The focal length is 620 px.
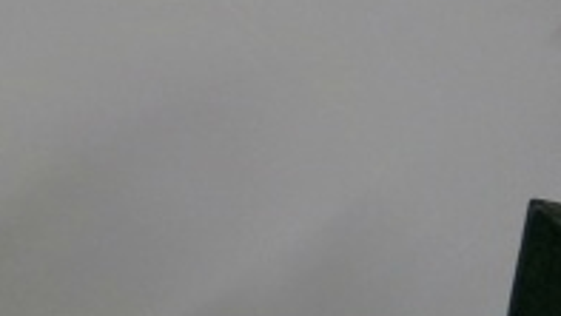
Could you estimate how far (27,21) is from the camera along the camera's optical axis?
0.20m

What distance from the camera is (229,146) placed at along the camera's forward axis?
17.4 cm

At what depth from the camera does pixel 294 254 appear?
15.5 centimetres

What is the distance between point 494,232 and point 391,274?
0.03 metres

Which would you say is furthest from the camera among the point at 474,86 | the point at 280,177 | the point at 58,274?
the point at 474,86

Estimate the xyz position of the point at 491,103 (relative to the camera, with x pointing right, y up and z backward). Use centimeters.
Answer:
(5.8, 1.5, -18.7)

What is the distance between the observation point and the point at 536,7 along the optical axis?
213 millimetres

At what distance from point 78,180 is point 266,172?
0.170 feet

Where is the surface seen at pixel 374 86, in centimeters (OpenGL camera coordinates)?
(2.6, 2.1, -19.0)

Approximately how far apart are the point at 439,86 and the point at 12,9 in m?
0.14

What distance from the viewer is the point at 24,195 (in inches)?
6.34

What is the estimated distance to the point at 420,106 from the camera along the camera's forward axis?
0.19 metres

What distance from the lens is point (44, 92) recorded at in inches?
7.24

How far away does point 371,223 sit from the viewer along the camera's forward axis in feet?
0.53

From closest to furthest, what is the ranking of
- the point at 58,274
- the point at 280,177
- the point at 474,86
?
the point at 58,274 → the point at 280,177 → the point at 474,86

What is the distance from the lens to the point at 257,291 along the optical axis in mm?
148

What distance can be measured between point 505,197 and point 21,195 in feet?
0.42

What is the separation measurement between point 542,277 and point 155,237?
0.10 meters

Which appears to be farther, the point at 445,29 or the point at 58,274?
the point at 445,29

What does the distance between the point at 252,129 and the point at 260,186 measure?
0.02 m

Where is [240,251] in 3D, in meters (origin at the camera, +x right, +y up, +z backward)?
(-0.010, -0.024, -0.154)

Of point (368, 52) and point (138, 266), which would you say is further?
point (368, 52)

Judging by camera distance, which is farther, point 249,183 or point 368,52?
point 368,52
